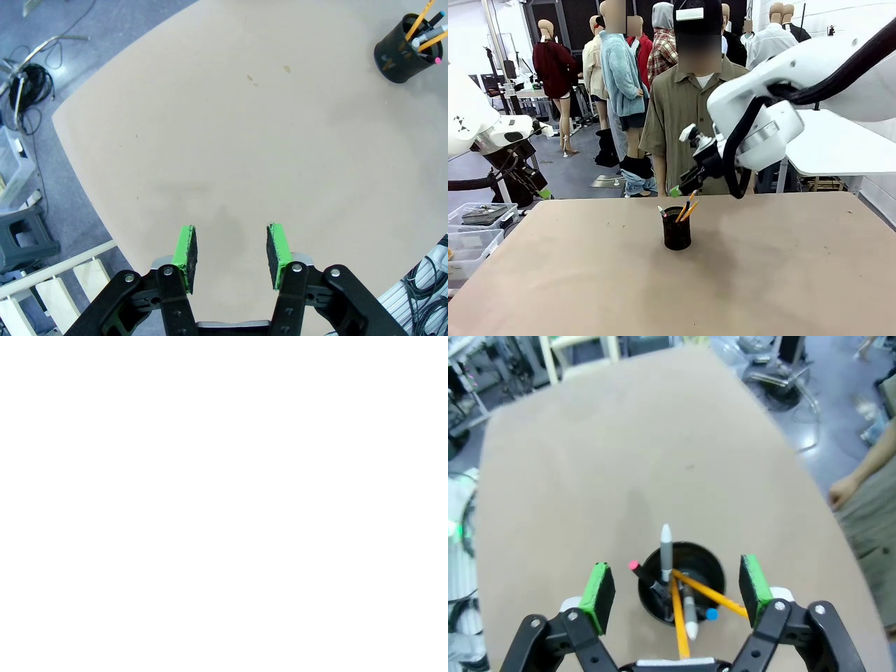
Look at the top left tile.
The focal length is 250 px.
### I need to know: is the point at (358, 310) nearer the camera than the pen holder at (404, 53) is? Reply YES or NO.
YES

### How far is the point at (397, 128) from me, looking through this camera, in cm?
33.8 cm

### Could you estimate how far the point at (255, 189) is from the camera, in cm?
35.7 cm

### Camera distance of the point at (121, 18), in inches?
49.7 in

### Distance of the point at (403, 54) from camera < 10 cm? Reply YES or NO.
NO

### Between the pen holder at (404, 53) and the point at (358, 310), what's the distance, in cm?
34.8 cm

